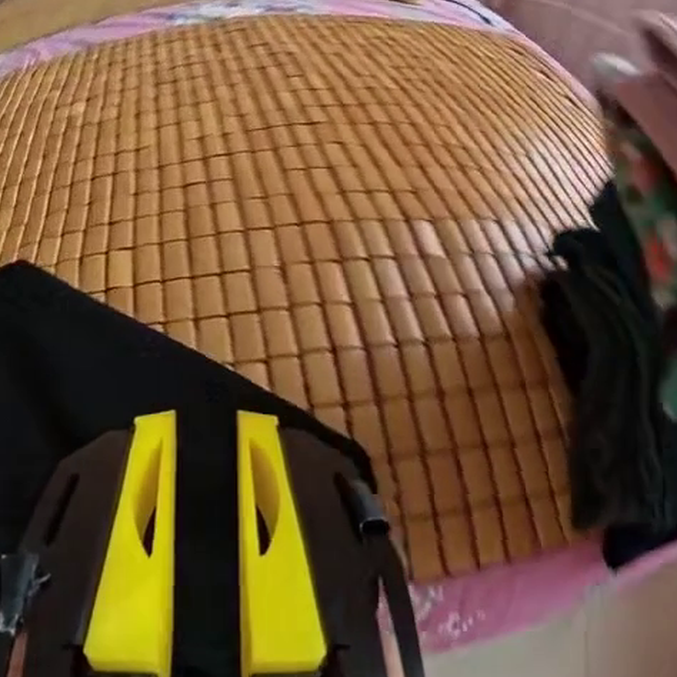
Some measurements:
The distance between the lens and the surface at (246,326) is two hundred thirty-two millimetres.
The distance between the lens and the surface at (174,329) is two hundred twenty-five millimetres.
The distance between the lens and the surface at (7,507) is one hundred fifty-one millimetres.
